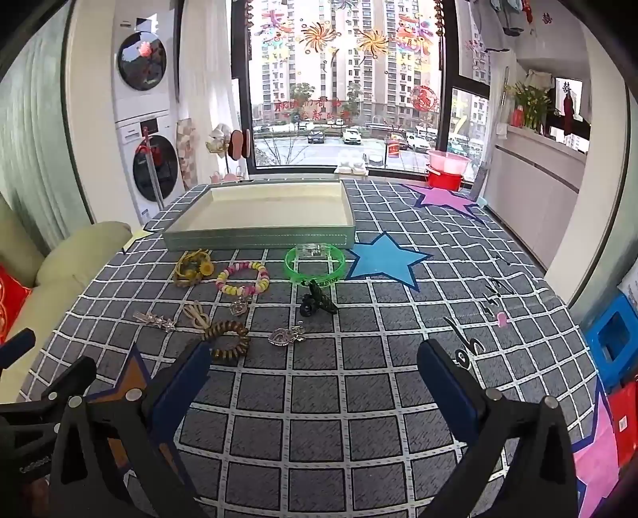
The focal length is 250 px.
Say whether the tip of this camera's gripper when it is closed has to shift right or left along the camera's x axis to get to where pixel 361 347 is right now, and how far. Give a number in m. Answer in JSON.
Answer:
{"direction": "right", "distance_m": 0.043}

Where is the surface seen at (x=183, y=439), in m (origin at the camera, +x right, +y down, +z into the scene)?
(-0.099, 0.128, 0.136)

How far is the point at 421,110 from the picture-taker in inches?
64.19

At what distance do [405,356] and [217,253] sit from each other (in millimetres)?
275

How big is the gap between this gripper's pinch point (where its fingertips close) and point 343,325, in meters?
0.106

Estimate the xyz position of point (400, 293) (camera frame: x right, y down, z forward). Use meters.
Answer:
(0.099, 0.024, 0.264)

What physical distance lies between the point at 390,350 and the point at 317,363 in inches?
2.64

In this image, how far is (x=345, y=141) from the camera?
1.929m

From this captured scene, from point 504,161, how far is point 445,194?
166.9 centimetres

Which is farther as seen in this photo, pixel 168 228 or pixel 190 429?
pixel 168 228

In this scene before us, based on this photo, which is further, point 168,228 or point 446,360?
point 168,228

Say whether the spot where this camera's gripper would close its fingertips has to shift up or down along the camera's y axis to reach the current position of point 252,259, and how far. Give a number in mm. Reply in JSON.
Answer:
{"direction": "up", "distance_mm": 52}

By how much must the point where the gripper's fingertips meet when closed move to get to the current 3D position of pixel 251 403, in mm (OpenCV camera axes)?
(-49, 66, 39)

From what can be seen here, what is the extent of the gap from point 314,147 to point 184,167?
114.0 centimetres

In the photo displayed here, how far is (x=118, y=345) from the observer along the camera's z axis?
198mm

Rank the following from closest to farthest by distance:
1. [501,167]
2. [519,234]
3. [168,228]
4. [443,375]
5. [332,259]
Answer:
[443,375]
[332,259]
[168,228]
[519,234]
[501,167]

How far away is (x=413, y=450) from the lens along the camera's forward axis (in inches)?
5.17

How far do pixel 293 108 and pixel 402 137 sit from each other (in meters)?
0.990

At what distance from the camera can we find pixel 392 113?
1711 millimetres

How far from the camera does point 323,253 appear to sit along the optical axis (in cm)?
32.3

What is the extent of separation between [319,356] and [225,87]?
7.289ft

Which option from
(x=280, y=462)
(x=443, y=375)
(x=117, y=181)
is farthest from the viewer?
(x=117, y=181)

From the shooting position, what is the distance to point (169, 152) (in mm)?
1475

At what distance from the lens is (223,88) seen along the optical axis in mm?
1533

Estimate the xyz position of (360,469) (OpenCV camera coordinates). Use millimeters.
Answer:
(33, 135, 125)

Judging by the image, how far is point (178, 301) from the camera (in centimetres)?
25.6

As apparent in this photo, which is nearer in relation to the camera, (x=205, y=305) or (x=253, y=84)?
(x=205, y=305)
